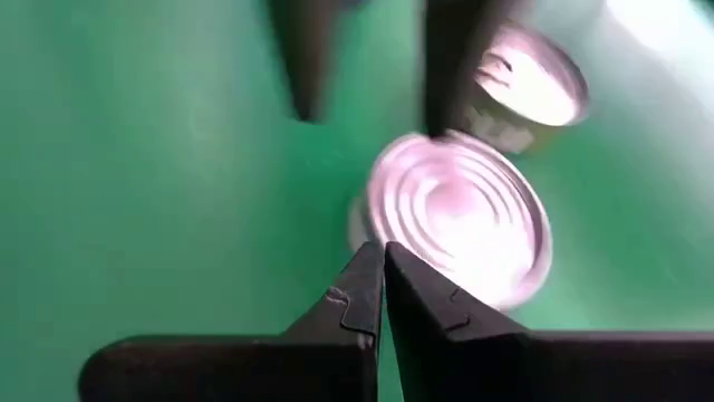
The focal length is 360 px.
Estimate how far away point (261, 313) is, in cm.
14.6
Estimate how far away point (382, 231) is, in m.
0.142
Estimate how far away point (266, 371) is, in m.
0.034
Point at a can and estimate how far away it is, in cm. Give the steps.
Location: (450, 202)
Endpoints: (370, 175), (551, 250)
Apparent size = √((551 - 370)² + (250 - 175)²) = 196 px
True size ≈ 8.4 cm
Distance from the camera = focal length × true size / apparent size = 360 × 8.4 / 196 = 15.4 cm
